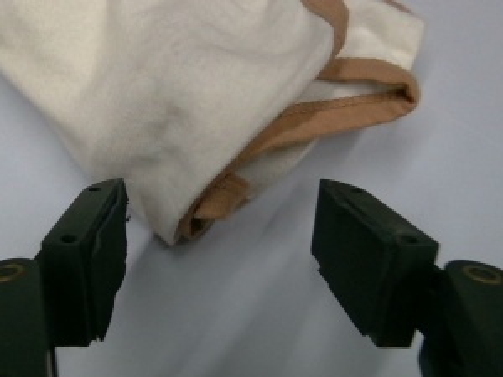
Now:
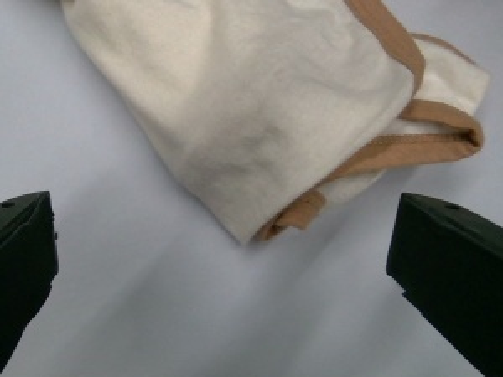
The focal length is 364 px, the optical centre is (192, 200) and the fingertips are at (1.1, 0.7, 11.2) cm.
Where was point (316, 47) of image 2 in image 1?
[223, 13]
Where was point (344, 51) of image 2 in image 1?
[258, 13]
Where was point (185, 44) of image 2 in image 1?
[78, 28]
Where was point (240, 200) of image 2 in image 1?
[156, 194]
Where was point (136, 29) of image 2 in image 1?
[22, 16]
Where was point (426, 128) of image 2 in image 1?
[358, 88]
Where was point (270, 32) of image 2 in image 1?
[169, 2]
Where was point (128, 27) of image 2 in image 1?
[13, 16]
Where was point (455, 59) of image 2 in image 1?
[385, 8]
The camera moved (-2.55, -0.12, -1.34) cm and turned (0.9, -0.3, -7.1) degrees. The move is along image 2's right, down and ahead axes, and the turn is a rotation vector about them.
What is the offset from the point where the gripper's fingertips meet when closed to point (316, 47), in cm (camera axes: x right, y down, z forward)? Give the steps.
Match in image 1: (223, 13)
Lens distortion: small
Corrected for the turn = (223, 13) rotated by (-0.9, 0.3, 7.1) degrees = (247, 25)
Disparity in x = 247 - 316 = -69 px
Pixels from centre = 247 - 192 = 55 px
Depth = (focal length * move right - pixels from centre * move ahead) / disparity = (364 * (-2.55) - 55 * (-1.34)) / (-69) = (-928.2 - (-73.7)) / (-69) = -854.5 / (-69) = 12.4 cm
Right of the camera = (x - centre x) * depth / focal length = (316 - 192) * 12.4 / 364 = 4.2 cm
Down from the camera = (y - centre y) * depth / focal length = (47 - 200) * 12.4 / 364 = -5.2 cm
From the fingertips = (right, down, depth) - fingertips = (4.2, -5.2, 12.4) - (1.1, 0.7, 11.2) = (3.1, -5.9, 1.2) cm
Is that point where the fingertips would close? no
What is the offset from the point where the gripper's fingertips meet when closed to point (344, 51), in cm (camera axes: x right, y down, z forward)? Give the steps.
Match in image 1: (258, 13)
Lens distortion: small
Corrected for the turn = (258, 13) rotated by (-0.9, 0.3, 7.1) degrees = (282, 30)
Disparity in x = 282 - 344 = -62 px
Pixels from centre = 282 - 192 = 90 px
Depth = (focal length * move right - pixels from centre * move ahead) / disparity = (364 * (-2.55) - 90 * (-1.34)) / (-62) = (-928.2 - (-120.6)) / (-62) = -807.6 / (-62) = 13.0 cm
Right of the camera = (x - centre x) * depth / focal length = (344 - 192) * 13.0 / 364 = 5.4 cm
Down from the camera = (y - centre y) * depth / focal length = (51 - 200) * 13.0 / 364 = -5.3 cm
From the fingertips = (right, down, depth) - fingertips = (5.4, -5.3, 13.0) - (1.1, 0.7, 11.2) = (4.3, -6.0, 1.8) cm
Is that point where the fingertips would close? no
